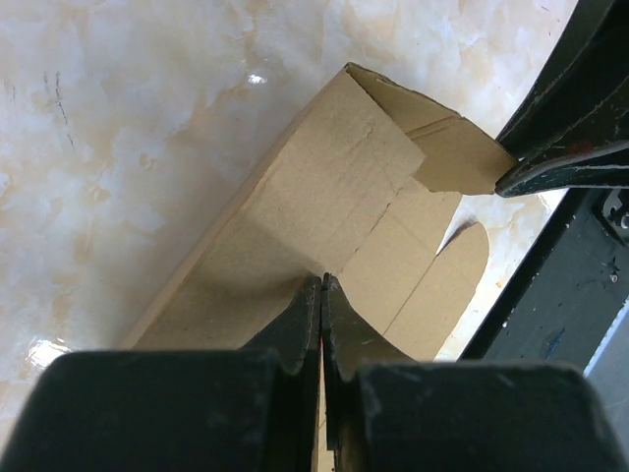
I want to know how far the surface at [524, 200] is from the camera. I need it in inches. Reply in plain English. -> The distance from the camera to the surface at [524, 200] is 12.1 inches.
The surface at [543, 194] or the surface at [373, 17]: which one is farther away from the camera? Reply in plain English. -> Comparing how far the surface at [543, 194] and the surface at [373, 17] are from the camera, the farther is the surface at [543, 194].
What is the depth value of the surface at [512, 182]? I need it in inches. Reply in plain English. -> The surface at [512, 182] appears at a camera distance of 6.4 inches.
how far away is the surface at [361, 219] from the camera in this shot
I need it in inches. Reply in plain English. -> The distance from the camera to the surface at [361, 219] is 6.2 inches.
I want to know how far the surface at [561, 211] is from the camera. I need it in inches. Reply in plain English. -> From where the picture was taken, the surface at [561, 211] is about 13.0 inches away.
How far is the surface at [458, 238] from me, looking through this camera? I need it in inches. Reply in plain English. -> The depth of the surface at [458, 238] is 11.2 inches.
